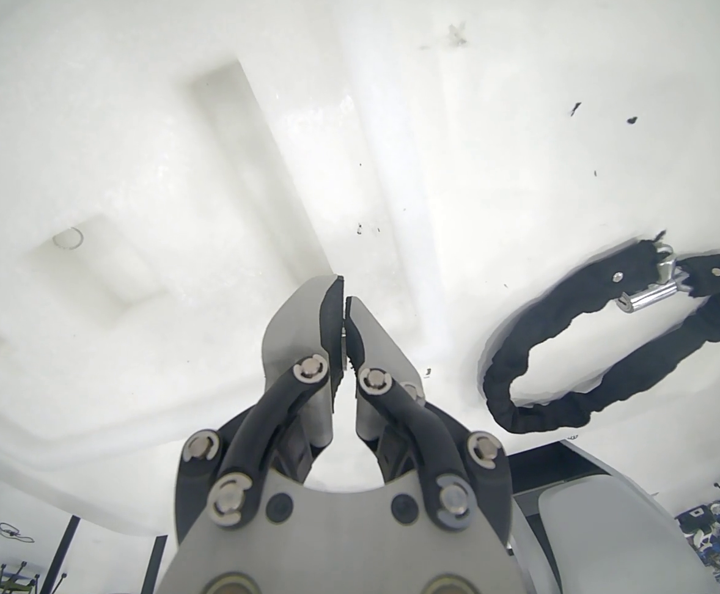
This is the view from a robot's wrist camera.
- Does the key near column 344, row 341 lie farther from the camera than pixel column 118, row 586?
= no
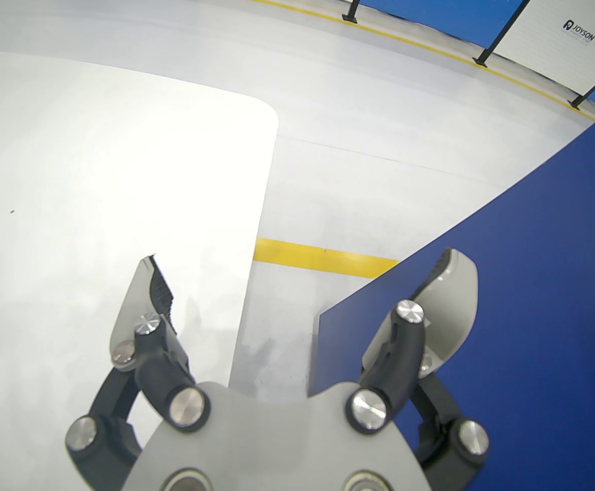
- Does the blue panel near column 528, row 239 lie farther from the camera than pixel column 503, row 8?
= no
